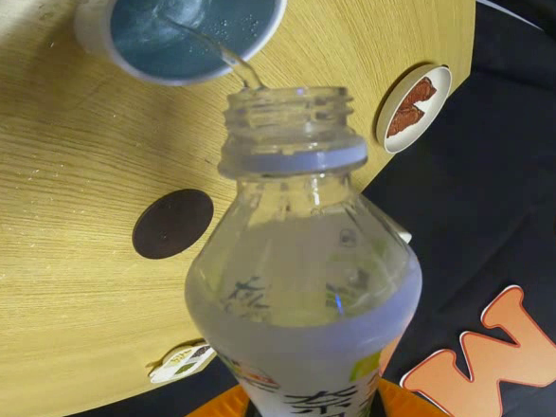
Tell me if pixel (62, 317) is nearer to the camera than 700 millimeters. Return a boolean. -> True
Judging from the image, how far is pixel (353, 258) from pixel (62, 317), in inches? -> 17.8 inches
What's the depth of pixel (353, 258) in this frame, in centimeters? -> 6.7 centimeters
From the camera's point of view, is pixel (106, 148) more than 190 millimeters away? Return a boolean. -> True
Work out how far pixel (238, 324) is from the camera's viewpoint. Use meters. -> 0.065 meters
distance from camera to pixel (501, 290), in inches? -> 19.9 inches
